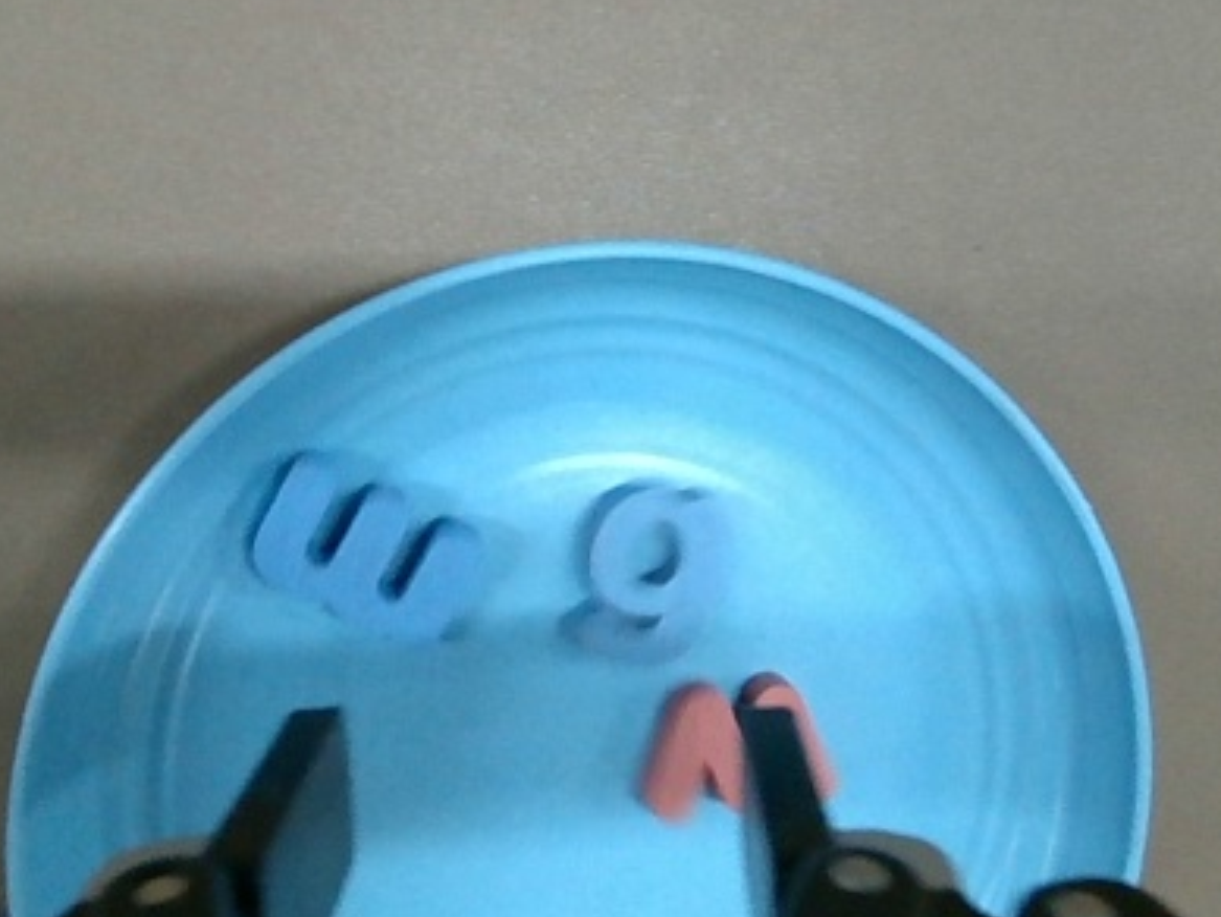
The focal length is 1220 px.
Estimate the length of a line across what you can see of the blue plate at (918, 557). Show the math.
True size ≈ 18.7 cm
Edges: (45, 654), (1140, 654)
Apparent size = 1140 - 45 = 1095 px
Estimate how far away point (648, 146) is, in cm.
22.6
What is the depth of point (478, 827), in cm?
22.1
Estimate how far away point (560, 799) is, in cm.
22.4
